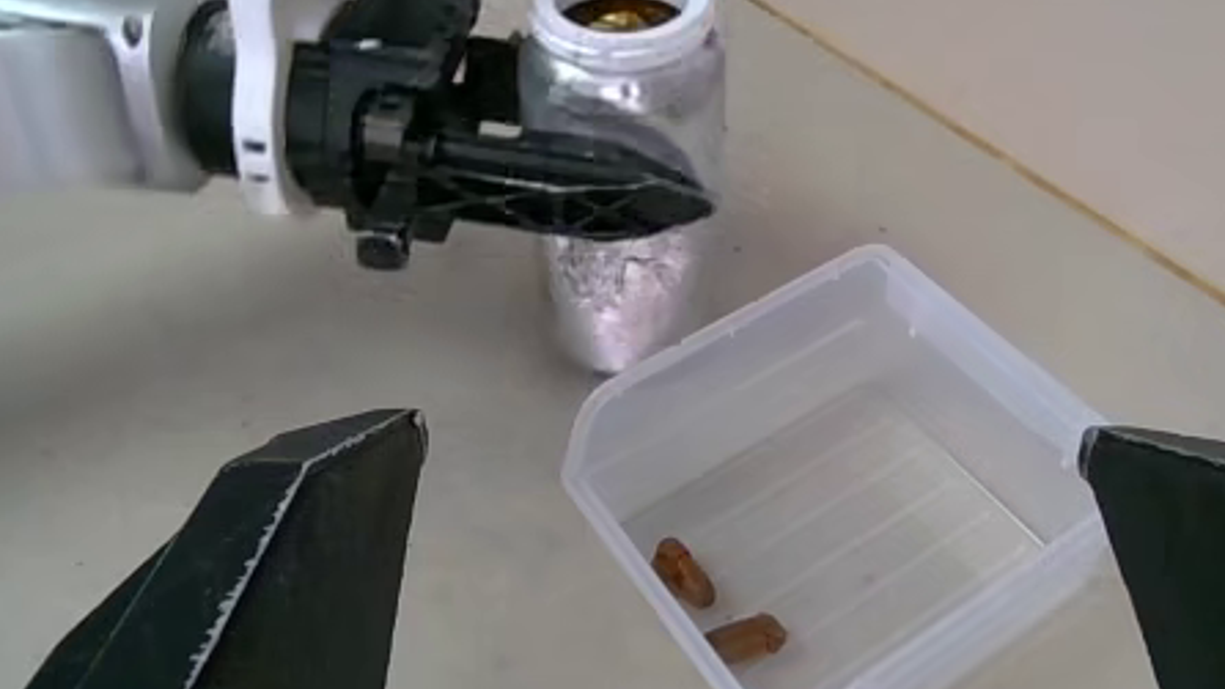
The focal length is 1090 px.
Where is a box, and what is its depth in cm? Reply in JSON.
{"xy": [855, 454], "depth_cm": 29.5}
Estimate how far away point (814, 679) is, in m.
0.25
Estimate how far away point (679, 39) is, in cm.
26.5
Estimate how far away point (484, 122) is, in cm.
28.5
